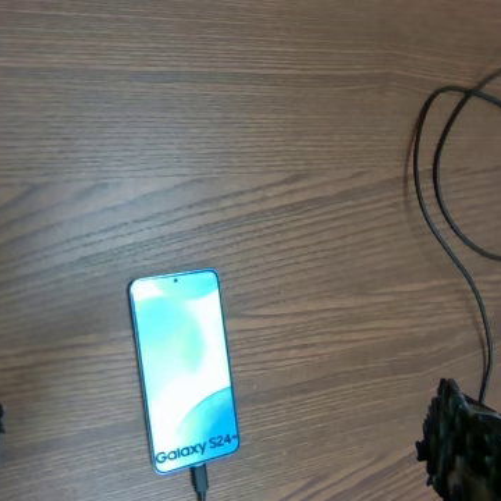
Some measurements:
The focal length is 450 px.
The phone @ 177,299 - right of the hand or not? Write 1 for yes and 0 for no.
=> 0
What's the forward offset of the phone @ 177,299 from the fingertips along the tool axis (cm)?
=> ~24.3 centimetres
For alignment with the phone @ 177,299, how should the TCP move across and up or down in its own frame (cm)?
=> left 3.4 centimetres, then down 12.6 centimetres
